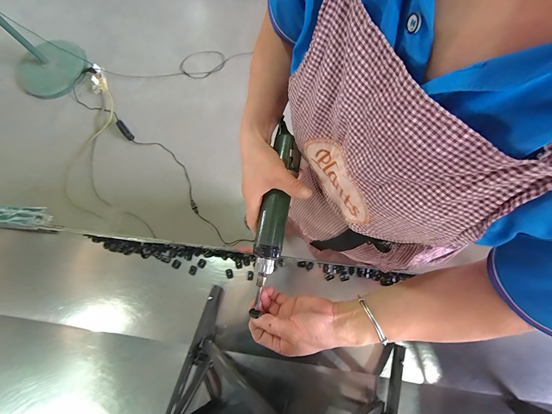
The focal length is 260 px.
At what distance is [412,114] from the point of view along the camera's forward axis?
178mm

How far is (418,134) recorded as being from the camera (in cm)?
18.2

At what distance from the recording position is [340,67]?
23.0 centimetres

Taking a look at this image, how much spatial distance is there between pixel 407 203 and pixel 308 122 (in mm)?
132

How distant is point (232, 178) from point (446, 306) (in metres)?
1.232

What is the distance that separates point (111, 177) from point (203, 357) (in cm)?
123.9

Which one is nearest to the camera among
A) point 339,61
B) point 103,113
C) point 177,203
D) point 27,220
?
point 339,61

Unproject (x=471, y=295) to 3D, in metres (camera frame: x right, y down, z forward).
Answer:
(0.224, 0.102, 0.296)

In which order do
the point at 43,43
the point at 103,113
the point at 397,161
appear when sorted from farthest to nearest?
the point at 43,43 > the point at 103,113 > the point at 397,161

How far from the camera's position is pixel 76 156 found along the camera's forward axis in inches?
54.98

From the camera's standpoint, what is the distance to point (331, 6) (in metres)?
0.213

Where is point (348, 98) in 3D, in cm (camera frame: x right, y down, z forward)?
(6.3, -9.5, 22.4)

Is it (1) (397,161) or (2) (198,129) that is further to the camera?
(2) (198,129)

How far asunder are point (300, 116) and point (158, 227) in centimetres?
120.5

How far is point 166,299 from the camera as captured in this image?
2.374 ft

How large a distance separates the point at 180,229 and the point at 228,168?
0.416 m

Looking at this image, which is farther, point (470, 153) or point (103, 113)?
point (103, 113)

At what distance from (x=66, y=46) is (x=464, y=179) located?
2.234m

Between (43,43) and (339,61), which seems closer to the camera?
(339,61)

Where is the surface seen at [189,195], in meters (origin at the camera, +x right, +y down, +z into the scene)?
(-0.459, -0.061, 1.375)

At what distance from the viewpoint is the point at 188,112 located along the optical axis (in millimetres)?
1489

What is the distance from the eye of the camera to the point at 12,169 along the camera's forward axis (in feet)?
4.474

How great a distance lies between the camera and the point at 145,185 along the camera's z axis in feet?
4.556
